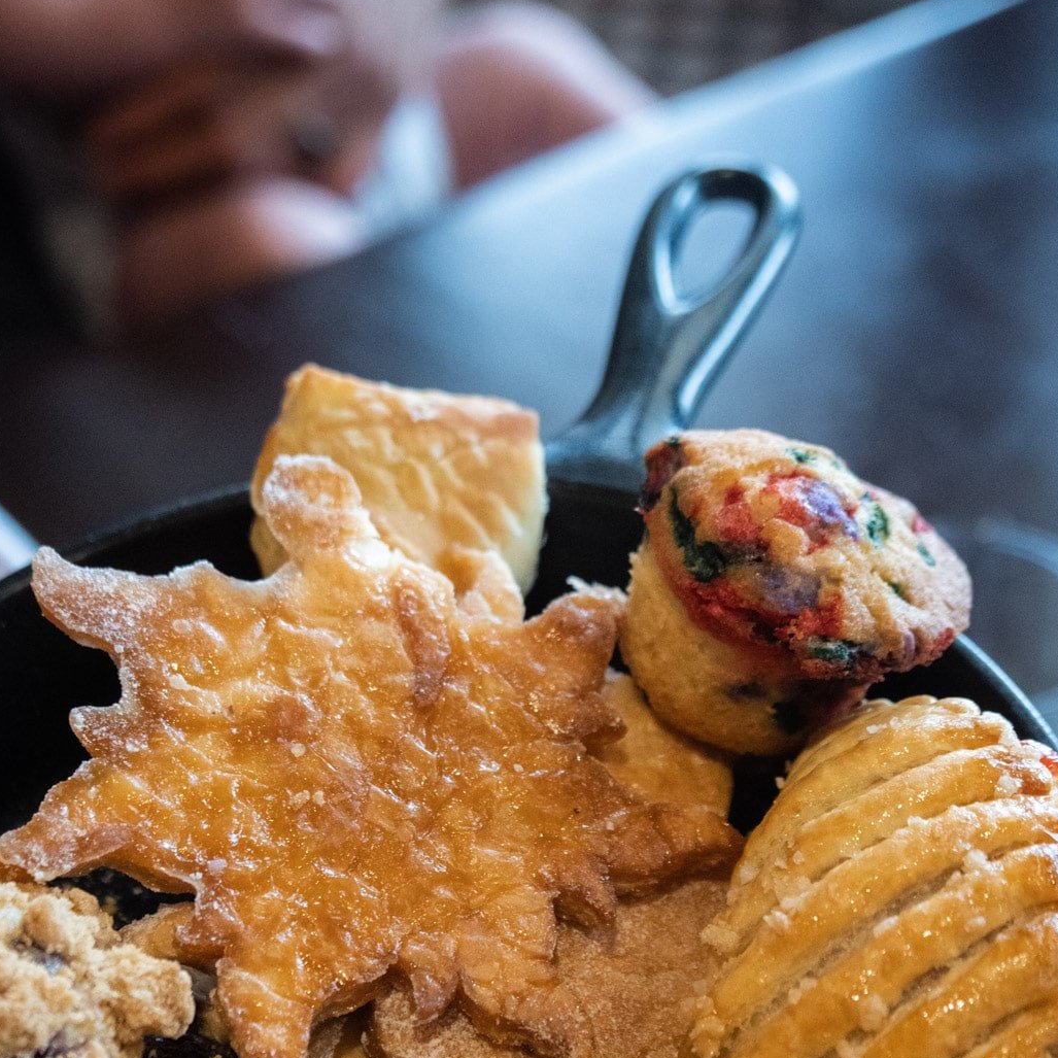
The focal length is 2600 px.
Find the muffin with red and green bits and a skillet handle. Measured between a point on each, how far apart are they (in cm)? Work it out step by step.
Muffin with red and green bits: at (776, 589), depth ≈ 52.1 cm
Skillet handle: at (678, 325), depth ≈ 63.8 cm
Offset in the image plane ≈ 7.1 cm
Depth offset = 63.8 - 52.1 = 11.7 cm
Total distance = sqrt(offset in the image plane^2 + depth offset^2) = sqrt(7.1^2 + 11.7^2) = 13.7 cm
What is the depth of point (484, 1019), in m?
0.515
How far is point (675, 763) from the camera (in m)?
0.563
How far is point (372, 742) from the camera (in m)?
0.534
